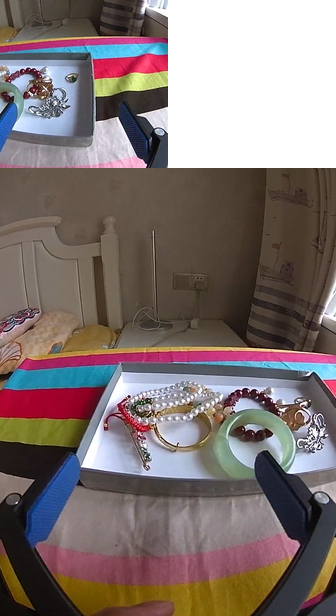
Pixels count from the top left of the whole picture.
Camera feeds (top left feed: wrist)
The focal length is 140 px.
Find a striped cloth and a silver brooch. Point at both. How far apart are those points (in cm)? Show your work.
Striped cloth: at (146, 75), depth ≈ 25.0 cm
Silver brooch: at (51, 106), depth ≈ 19.4 cm
Difference in the image plane ≈ 18.6 cm
Depth difference = 25.0 - 19.4 = 5.6 cm
Distance = sqrt(difference in the image plane^2 + depth difference^2) = sqrt(18.6^2 + 5.6^2) = 19.4 cm
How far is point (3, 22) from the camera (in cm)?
104.6
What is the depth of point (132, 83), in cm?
23.0
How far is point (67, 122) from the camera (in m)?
0.180
